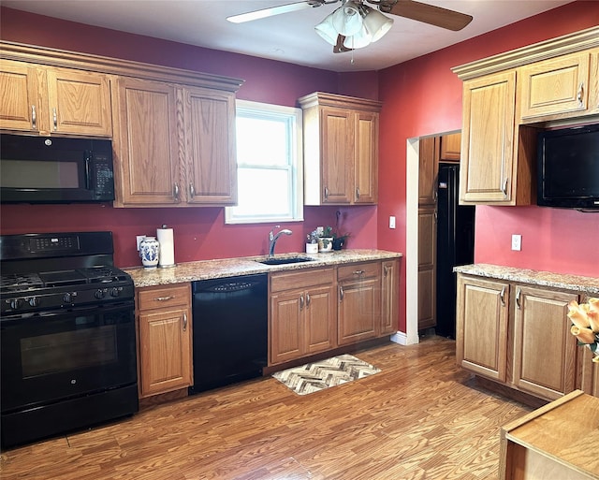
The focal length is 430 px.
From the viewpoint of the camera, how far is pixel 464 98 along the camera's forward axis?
131 inches

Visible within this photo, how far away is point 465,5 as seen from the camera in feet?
9.52

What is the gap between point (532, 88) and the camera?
2.88 meters

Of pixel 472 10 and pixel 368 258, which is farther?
pixel 368 258

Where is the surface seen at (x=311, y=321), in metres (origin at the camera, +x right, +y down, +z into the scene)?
(0.10, 0.71, 3.72)

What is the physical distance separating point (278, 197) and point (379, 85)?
5.13ft

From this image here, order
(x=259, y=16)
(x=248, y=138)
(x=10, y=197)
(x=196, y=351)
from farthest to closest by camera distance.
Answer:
(x=248, y=138)
(x=196, y=351)
(x=10, y=197)
(x=259, y=16)

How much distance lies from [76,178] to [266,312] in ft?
5.51

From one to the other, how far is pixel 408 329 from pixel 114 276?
2.83 m

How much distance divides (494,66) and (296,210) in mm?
2121

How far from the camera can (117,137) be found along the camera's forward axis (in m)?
3.00

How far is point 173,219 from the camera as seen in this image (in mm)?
3572

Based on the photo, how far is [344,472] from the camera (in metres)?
2.29

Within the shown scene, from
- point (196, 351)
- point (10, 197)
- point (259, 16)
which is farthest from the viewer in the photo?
point (196, 351)

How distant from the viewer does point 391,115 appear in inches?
168

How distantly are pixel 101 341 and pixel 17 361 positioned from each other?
0.45 metres

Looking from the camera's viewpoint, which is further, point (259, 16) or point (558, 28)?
point (558, 28)

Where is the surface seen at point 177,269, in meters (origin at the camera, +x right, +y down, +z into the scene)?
(-0.95, 0.23, 3.31)

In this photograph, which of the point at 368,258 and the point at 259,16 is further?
the point at 368,258

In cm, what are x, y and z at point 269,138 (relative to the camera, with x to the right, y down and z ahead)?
(-29, -99, 414)

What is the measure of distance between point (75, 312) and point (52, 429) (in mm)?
710

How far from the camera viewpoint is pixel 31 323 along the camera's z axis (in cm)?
247

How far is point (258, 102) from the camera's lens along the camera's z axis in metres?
3.98
